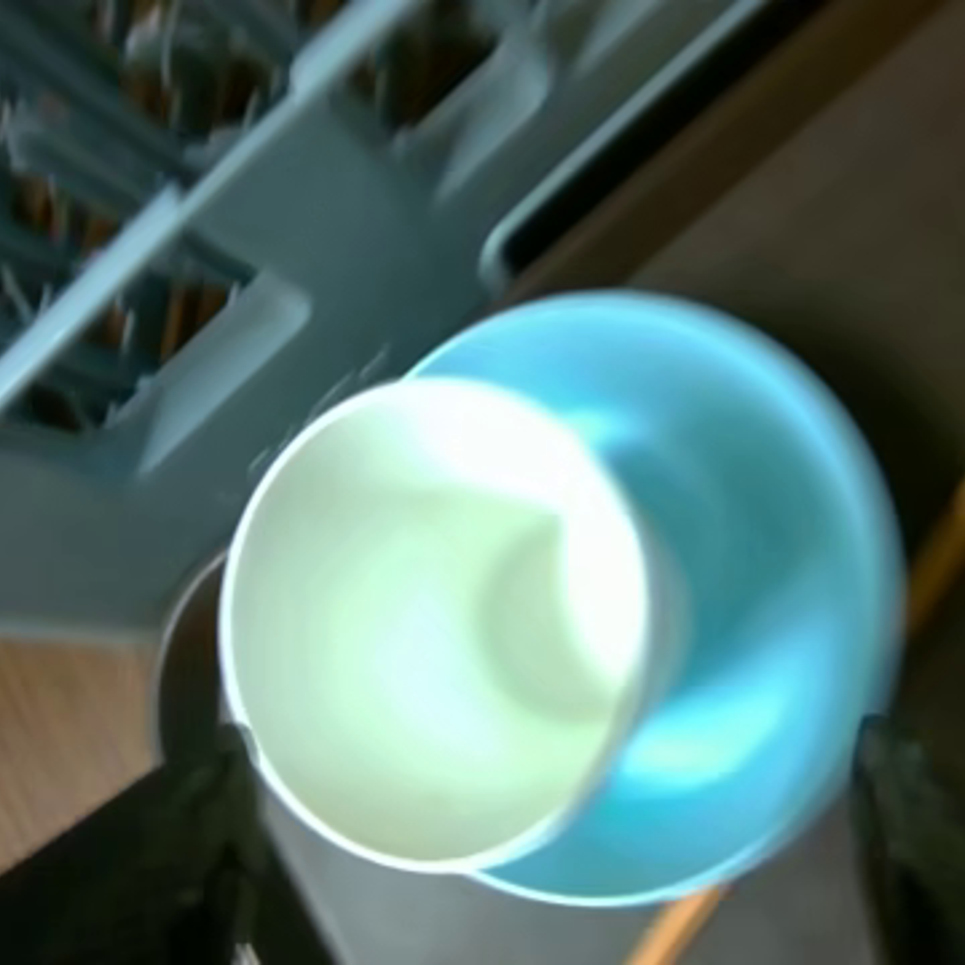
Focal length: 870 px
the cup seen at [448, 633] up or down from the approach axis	down
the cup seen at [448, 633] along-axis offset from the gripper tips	7.1 cm
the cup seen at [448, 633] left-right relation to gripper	left
